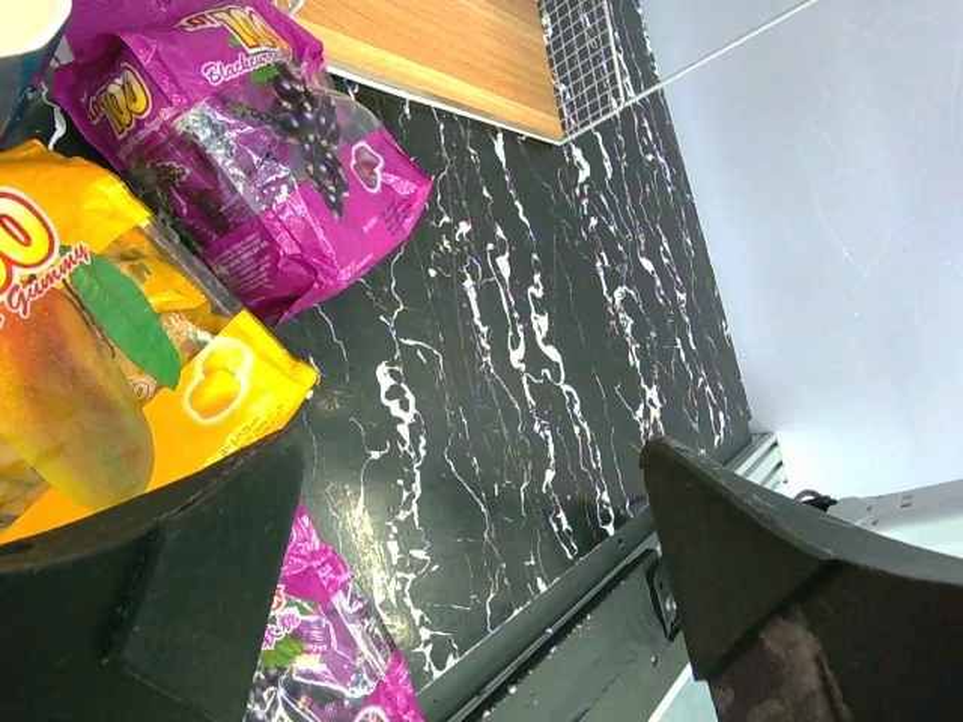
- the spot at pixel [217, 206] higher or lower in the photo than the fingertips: Higher.
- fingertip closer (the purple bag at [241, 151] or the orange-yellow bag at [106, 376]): The orange-yellow bag.
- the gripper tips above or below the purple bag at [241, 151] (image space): Below.
